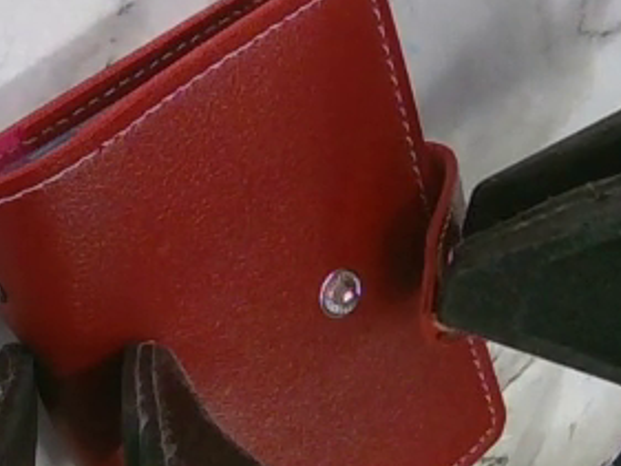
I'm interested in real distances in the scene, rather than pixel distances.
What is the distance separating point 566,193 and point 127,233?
0.214ft

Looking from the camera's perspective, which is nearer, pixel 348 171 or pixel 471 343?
pixel 348 171

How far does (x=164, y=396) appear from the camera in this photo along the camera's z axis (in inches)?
4.55

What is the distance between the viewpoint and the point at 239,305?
15.3 cm

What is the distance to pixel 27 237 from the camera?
0.416 feet

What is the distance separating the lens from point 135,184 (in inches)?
5.33

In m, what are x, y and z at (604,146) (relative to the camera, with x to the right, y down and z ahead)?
(0.044, -0.013, 0.157)

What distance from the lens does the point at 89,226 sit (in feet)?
0.432

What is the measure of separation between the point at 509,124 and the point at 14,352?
129mm

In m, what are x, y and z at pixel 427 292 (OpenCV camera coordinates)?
(0.019, 0.010, 0.170)

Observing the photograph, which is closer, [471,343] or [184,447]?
[184,447]

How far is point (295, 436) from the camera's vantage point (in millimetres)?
167

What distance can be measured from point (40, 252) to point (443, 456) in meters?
0.097

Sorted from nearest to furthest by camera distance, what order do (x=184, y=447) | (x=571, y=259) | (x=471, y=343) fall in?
1. (x=184, y=447)
2. (x=571, y=259)
3. (x=471, y=343)

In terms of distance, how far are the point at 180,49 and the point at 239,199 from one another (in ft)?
0.084

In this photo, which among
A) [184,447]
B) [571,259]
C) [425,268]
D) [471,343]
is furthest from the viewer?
[471,343]

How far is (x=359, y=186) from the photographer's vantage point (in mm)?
163

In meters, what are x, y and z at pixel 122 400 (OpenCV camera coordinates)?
(-0.026, 0.023, 0.130)

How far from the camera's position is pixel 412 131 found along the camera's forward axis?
0.169 m

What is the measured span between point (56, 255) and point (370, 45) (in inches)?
2.46

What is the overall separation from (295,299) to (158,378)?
0.138ft

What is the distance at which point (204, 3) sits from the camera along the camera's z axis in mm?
158

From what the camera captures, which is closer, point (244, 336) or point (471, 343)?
point (244, 336)
